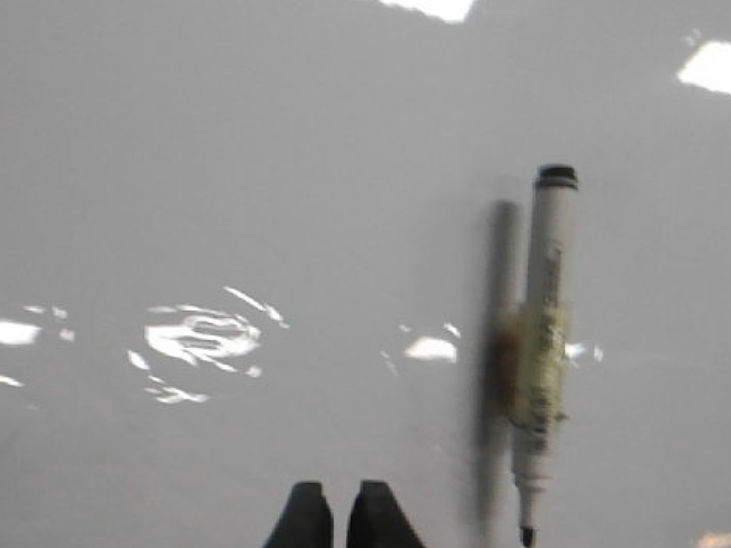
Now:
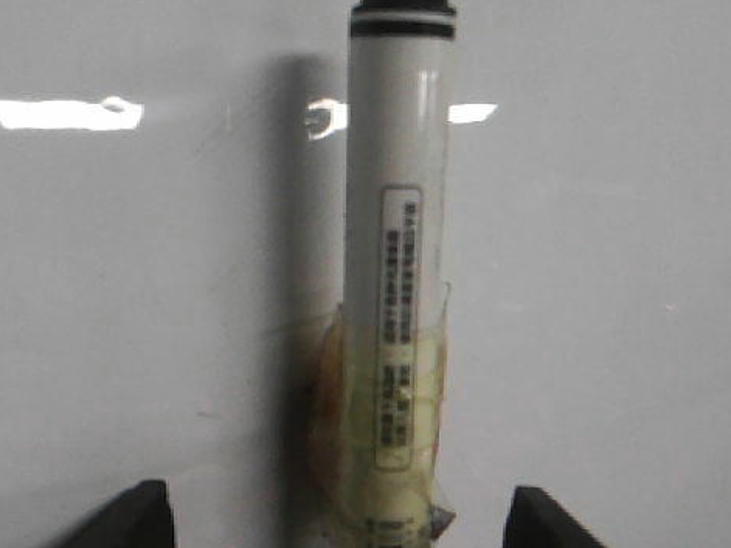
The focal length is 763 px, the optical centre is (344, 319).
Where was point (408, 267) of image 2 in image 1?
[553, 285]
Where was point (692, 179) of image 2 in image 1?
[704, 299]
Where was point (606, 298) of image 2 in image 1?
[654, 356]
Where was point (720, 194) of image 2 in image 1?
[724, 311]
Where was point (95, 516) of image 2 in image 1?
on the gripper
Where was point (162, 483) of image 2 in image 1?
on the gripper
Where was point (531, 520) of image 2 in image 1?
on the gripper
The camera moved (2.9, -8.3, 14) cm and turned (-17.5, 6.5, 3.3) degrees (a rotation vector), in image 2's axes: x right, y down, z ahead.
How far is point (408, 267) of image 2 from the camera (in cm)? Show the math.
Match in image 1: (553, 285)
Lens distortion: small
With the camera's turn undone = (553, 285) rotated by (17.5, -6.5, -3.3) degrees = (463, 34)
Parallax in y = 34 - 267 = -233 px
Pixels from centre = 34 - 319 = -285 px
Depth = (focal length · move down - pixels from centre · move ahead) / parallax = (763 · (-8.3) - (-285) · 14) / (-233) = (-6332.9 - (-3990)) / (-233) = -2342.9 / (-233) = 10.1 cm
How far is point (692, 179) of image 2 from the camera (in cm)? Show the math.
Match in image 1: (704, 299)
Lens distortion: small
With the camera's turn undone = (704, 299) rotated by (17.5, -6.5, -3.3) degrees = (612, 44)
Parallax in y = 44 - 179 = -135 px
Pixels from centre = 44 - 319 = -275 px
Depth = (focal length · move down - pixels from centre · move ahead) / parallax = (763 · (-8.3) - (-275) · 14) / (-135) = (-6332.9 - (-3850)) / (-135) = -2482.9 / (-135) = 18.4 cm
